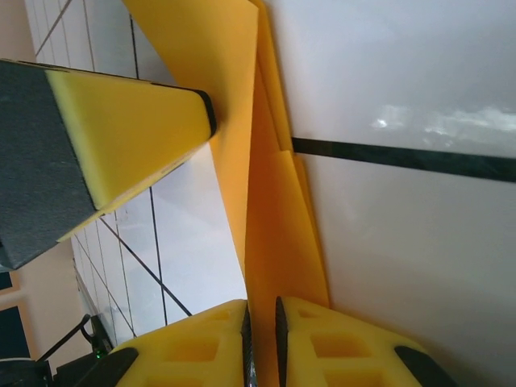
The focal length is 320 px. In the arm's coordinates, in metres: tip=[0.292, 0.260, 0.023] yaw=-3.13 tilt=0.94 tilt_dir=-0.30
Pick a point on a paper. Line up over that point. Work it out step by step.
Paper: at (266, 226)
Where the gripper would land: (264, 314)
Error right in the image ≈ -0.004 m
Error up in the image ≈ 0.025 m
Image right, in the arm's axes = (cos(yaw), sin(yaw)) = (cos(-3.13), sin(-3.13)) = (-1.000, -0.012)
Image up, in the arm's axes = (-sin(yaw), cos(yaw)) = (0.012, -1.000)
Move = error right * image right + error up * image up = -0.004 * (-1.000, -0.012) + 0.025 * (0.012, -1.000) = (0.004, -0.025) m
Target = tip + move = (0.292, 0.260) + (0.004, -0.025) = (0.296, 0.235) m
Distance to move = sqrt(0.004^2 + (-0.025)^2) = 0.025 m
Lined up before the move (within 0.02 m)? 0.025 >= 0.02, so no
